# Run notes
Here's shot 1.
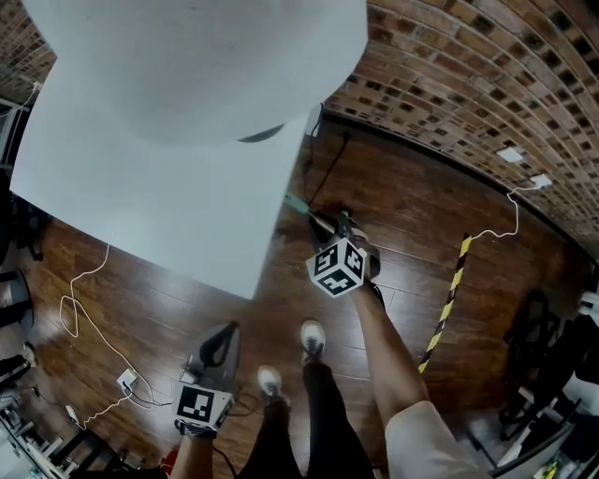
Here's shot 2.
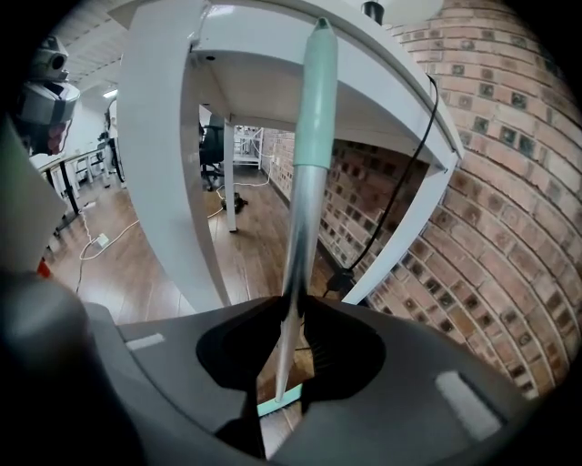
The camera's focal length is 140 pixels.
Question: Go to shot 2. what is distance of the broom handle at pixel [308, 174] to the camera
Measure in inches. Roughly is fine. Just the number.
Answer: 3

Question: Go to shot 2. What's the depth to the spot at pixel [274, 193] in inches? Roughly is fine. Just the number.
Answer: 65

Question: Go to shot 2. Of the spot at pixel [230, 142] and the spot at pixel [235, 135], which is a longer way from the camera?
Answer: spot at pixel [235, 135]

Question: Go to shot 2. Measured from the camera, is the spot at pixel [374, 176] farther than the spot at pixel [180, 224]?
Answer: Yes.

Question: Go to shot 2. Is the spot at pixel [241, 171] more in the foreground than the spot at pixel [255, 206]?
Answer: No.

